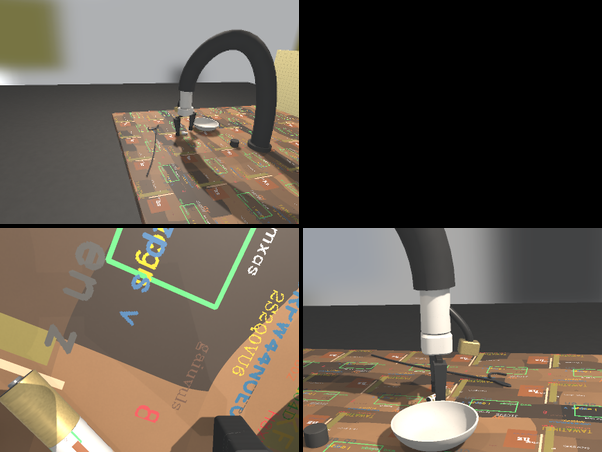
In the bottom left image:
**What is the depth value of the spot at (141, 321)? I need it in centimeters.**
9

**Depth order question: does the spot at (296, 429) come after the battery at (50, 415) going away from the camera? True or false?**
True

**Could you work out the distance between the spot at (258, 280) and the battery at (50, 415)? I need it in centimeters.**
8

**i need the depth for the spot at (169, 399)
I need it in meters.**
0.10

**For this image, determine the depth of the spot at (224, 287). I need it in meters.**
0.09

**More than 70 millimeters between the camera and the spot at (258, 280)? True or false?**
True

